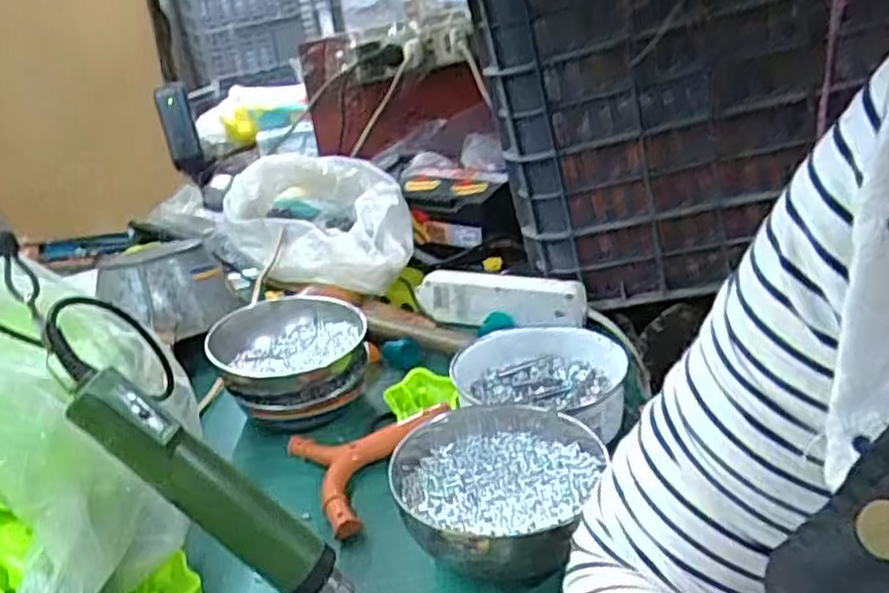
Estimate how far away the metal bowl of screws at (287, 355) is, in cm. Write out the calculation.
Endpoints: (204, 354), (370, 354)
True size: about 15.8 cm
Size in the image = 370 - 204 = 166 px
Focal length: about 760 px
Depth = focal length * true size / size in the image = 760 * 15.8 / 166 = 72.3 cm
